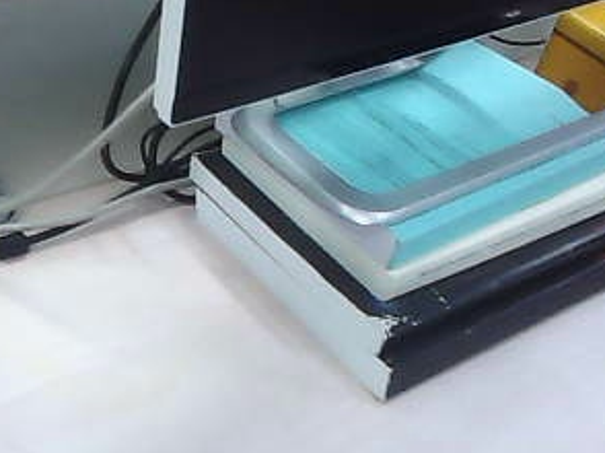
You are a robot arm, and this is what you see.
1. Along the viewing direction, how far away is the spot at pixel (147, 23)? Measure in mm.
It's roughly 647 mm from the lens.
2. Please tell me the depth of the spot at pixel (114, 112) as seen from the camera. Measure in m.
0.666 m, roughly.
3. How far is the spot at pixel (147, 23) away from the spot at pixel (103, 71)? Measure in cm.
Straight line: 4.4 cm.
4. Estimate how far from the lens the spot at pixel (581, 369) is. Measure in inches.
Roughly 25.6 in.
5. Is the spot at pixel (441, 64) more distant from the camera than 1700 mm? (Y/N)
N.
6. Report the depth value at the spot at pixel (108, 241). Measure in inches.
Looks like 25.8 in.
